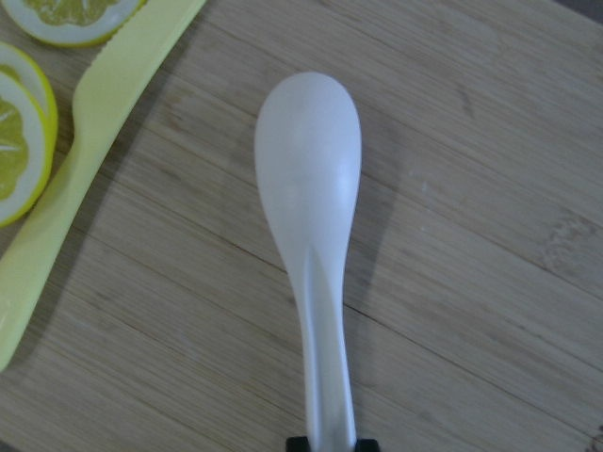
From the viewpoint of this photo, the surface at (579, 242) is 0.162 meters away.
The surface at (551, 427) has a depth from the camera of 0.162 meters.
From the lens, the surface at (196, 291) is about 0.169 meters away.
The camera is separated from the surface at (97, 130) by 0.163 meters.
The distance between the lens and the surface at (433, 118) is 0.165 meters.
The Euclidean distance from the surface at (579, 242) to the surface at (551, 427) measures 0.070 meters.
The distance between the camera and the surface at (174, 201) comes out to 0.170 meters.
The depth of the surface at (368, 90) is 0.166 meters.
